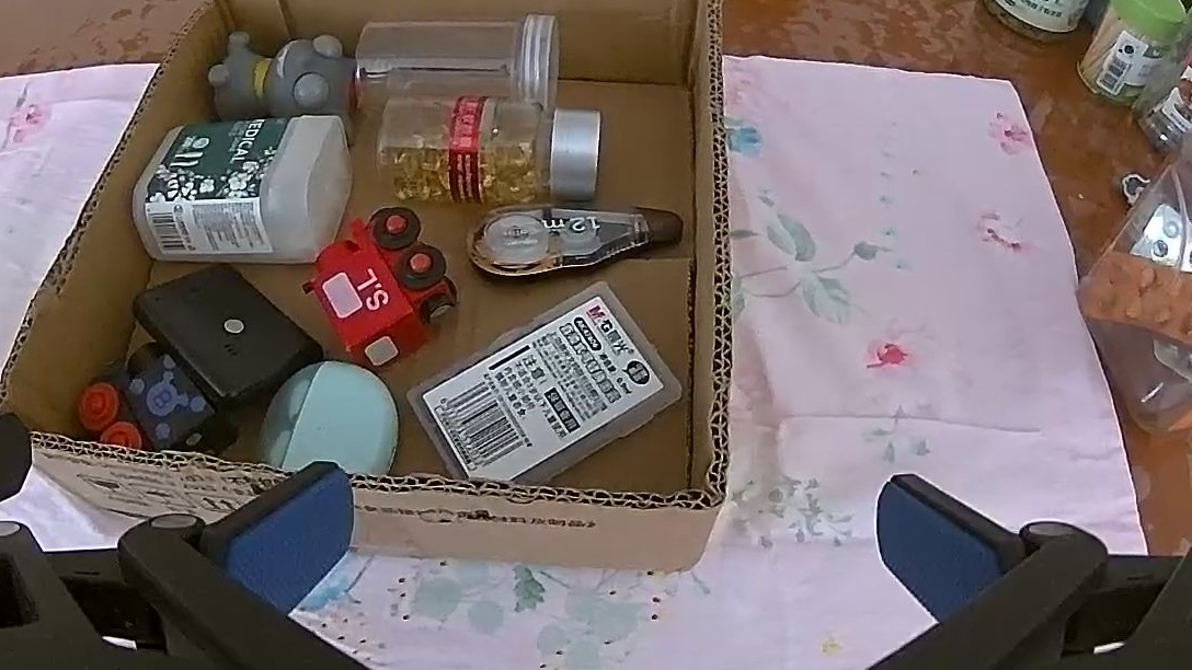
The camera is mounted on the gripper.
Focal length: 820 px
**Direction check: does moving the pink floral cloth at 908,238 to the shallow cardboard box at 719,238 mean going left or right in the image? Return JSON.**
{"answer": "left"}

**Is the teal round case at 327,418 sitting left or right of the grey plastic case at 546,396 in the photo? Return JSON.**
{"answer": "left"}

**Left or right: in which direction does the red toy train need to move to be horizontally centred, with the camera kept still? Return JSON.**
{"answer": "right"}

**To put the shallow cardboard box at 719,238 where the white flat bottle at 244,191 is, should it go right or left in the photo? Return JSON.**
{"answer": "left"}

